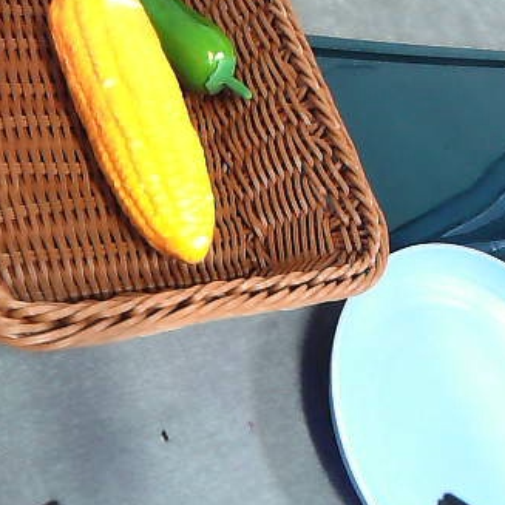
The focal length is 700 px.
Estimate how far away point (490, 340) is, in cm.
42.1
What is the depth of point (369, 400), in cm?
36.1
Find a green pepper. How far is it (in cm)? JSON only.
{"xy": [199, 50], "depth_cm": 34.3}
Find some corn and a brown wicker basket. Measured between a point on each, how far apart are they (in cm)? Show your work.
Corn: at (124, 85), depth ≈ 29.8 cm
Brown wicker basket: at (34, 258), depth ≈ 30.1 cm
Difference in the image plane ≈ 8.3 cm
Depth difference = 30.1 - 29.8 = 0.3 cm
Distance = √(difference in the image plane² + depth difference²) = √(8.3² + 0.3²) = 8.3 cm
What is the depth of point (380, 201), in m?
0.420
